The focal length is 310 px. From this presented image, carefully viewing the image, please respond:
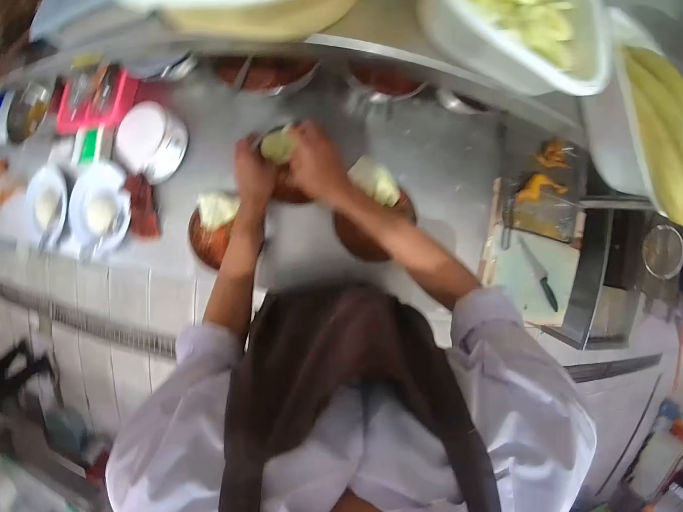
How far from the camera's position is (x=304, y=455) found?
19.0cm

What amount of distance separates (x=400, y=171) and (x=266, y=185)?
334mm

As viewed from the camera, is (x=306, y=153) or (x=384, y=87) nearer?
(x=306, y=153)

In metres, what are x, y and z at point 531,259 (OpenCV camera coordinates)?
(0.520, 0.010, 0.731)

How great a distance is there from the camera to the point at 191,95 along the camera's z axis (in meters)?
0.634

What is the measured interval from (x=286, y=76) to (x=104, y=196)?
511 millimetres

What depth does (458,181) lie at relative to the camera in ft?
2.286

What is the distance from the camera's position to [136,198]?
2.009 feet

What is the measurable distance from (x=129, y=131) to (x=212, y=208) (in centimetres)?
29.5

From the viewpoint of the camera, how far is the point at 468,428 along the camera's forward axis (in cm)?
19.2

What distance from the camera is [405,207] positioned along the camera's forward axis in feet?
2.171

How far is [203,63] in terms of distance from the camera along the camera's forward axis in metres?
0.633

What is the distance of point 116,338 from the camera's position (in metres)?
1.551

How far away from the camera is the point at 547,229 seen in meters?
0.719

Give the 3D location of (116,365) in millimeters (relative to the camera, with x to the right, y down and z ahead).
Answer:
(-1448, 706, 1517)

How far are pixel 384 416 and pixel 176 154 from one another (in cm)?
67.8

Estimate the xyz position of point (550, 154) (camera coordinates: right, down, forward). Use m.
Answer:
(0.595, -0.290, 0.700)

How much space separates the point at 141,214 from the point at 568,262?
117.2 cm

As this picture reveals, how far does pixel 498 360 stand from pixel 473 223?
528 mm
